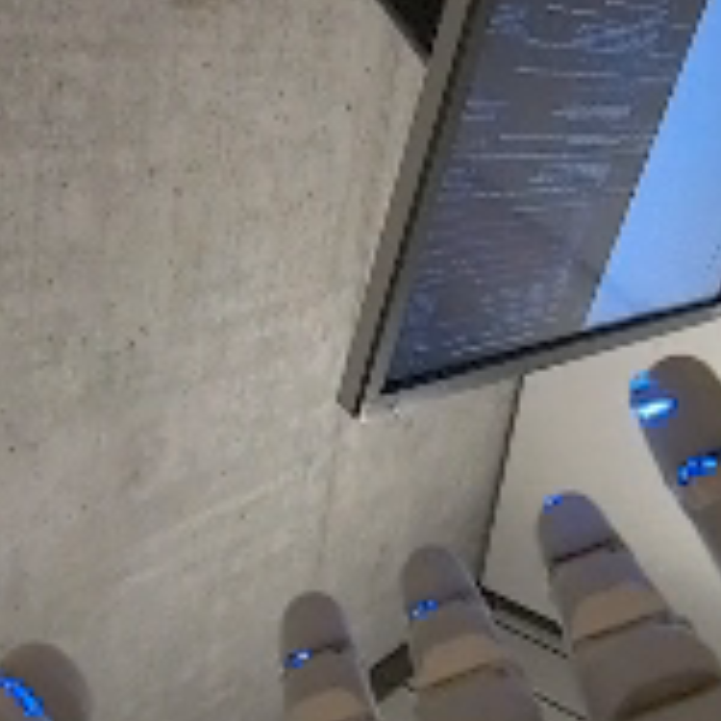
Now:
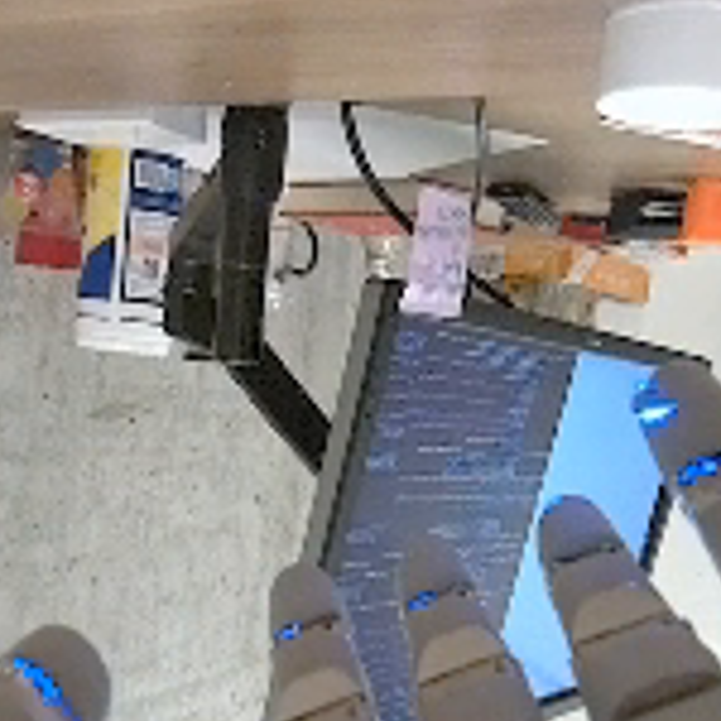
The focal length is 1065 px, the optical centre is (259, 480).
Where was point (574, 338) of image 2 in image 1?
out of view
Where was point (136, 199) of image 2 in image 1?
out of view
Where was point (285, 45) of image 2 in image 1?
out of view
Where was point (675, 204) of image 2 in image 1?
out of view
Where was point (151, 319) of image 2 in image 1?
out of view
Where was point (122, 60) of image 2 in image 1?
out of view
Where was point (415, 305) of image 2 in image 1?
out of view
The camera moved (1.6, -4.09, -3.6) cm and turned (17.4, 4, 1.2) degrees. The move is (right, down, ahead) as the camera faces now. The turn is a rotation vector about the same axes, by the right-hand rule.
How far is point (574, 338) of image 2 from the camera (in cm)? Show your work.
Match in image 1: out of view, so can't triangulate
Depth ≈ 89.5 cm
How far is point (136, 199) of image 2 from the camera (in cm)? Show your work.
Match in image 1: out of view, so can't triangulate
Depth ≈ 108.2 cm
